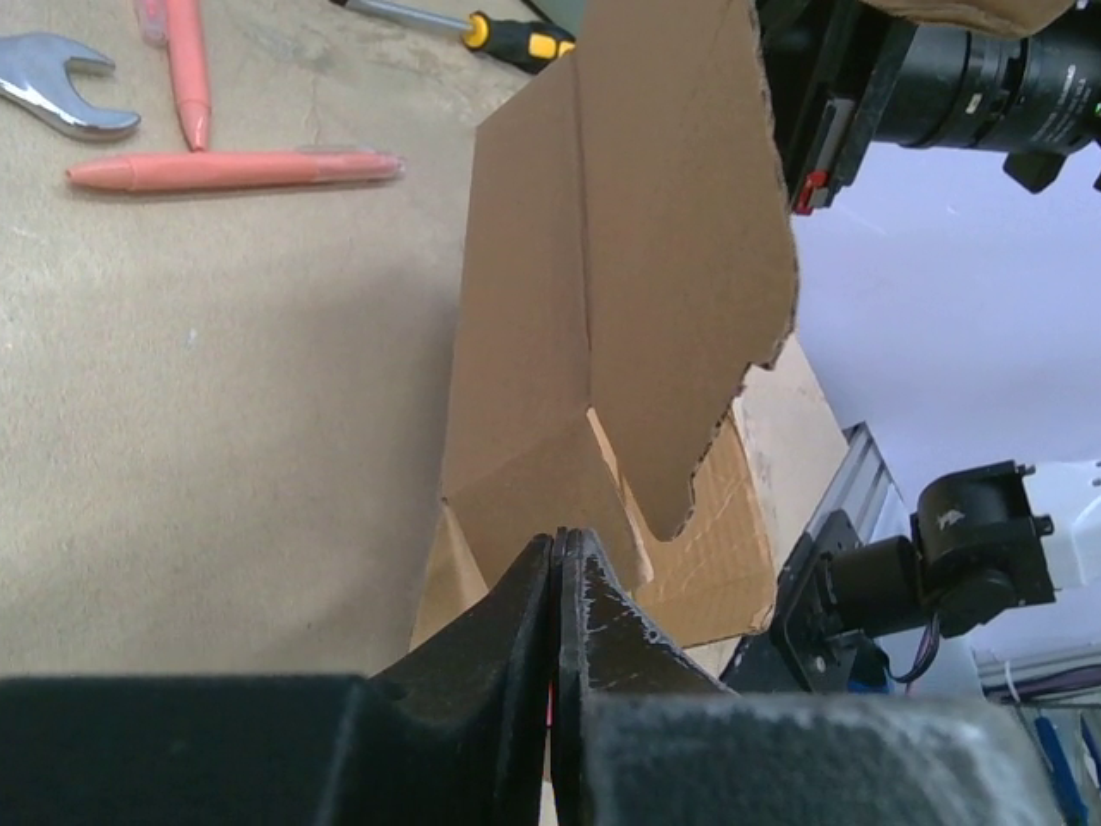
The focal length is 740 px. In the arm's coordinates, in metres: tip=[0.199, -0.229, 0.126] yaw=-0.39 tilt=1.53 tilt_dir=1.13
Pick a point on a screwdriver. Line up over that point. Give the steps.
Screwdriver: at (525, 43)
Spot straight below the gripper: (268, 672)
Offset right in the image ≈ 0.035 m
Offset up in the image ≈ 0.388 m
Image right, in the arm's axes = (cos(yaw), sin(yaw)) = (cos(-0.39), sin(-0.39)) = (0.925, -0.380)
Image up, in the arm's axes = (-sin(yaw), cos(yaw)) = (0.380, 0.925)
Move = offset right × image right + offset up × image up = 0.035 × (0.925, -0.380) + 0.388 × (0.380, 0.925) = (0.180, 0.346) m
New position = tip + move = (0.199, -0.229) + (0.180, 0.346) = (0.379, 0.117) m
Length of the move = √(0.180² + 0.346²) = 0.390 m
Lined up to begin with (within 0.02 m)? 0.390 ≥ 0.02, so no
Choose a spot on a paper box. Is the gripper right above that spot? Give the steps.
Paper box: at (546, 429)
Spot straight below the gripper: (268, 672)
Offset right in the image ≈ -0.005 m, ignoring height (the point only appears right of the landing spot because of the viewpoint)
Offset up in the image ≈ 0.027 m
Image right, in the arm's axes = (cos(yaw), sin(yaw)) = (cos(-0.39), sin(-0.39)) = (0.925, -0.380)
Image up, in the arm's axes = (-sin(yaw), cos(yaw)) = (0.380, 0.925)
Move = offset right × image right + offset up × image up = -0.005 × (0.925, -0.380) + 0.027 × (0.380, 0.925) = (0.006, 0.027) m
New position = tip + move = (0.199, -0.229) + (0.006, 0.027) = (0.205, -0.202) m
Length of the move = √(0.006² + 0.027²) = 0.028 m
Lined up (within 0.02 m)? 0.028 ≥ 0.02, so no
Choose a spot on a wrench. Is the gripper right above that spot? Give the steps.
Wrench: at (18, 64)
Spot straight below the gripper: (268, 672)
Offset right in the image ≈ -0.129 m
Offset up in the image ≈ 0.140 m
Image right, in the arm's axes = (cos(yaw), sin(yaw)) = (cos(-0.39), sin(-0.39)) = (0.925, -0.380)
Image up, in the arm's axes = (-sin(yaw), cos(yaw)) = (0.380, 0.925)
Move = offset right × image right + offset up × image up = -0.129 × (0.925, -0.380) + 0.140 × (0.380, 0.925) = (-0.066, 0.179) m
New position = tip + move = (0.199, -0.229) + (-0.066, 0.179) = (0.133, -0.050) m
Length of the move = √((-0.066)² + 0.179²) = 0.191 m
Lined up (within 0.02 m)? 0.191 ≥ 0.02, so no
